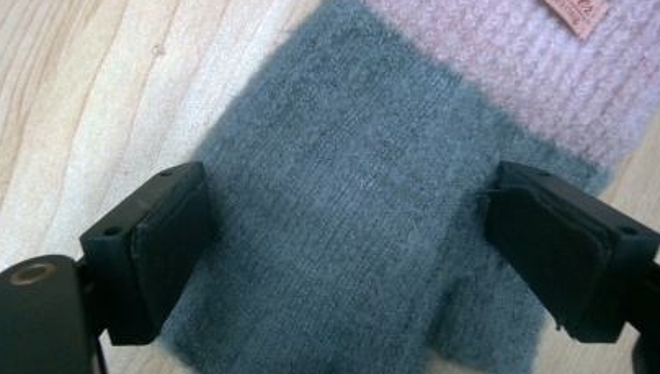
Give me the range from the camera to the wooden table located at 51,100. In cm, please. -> 11.1 centimetres.
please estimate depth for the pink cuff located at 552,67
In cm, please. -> 10.7 centimetres.
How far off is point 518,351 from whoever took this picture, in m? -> 0.097 metres.
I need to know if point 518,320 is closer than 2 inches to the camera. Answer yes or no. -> No.
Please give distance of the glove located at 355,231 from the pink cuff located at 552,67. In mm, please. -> 78 millimetres.
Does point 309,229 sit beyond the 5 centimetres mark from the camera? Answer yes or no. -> Yes.
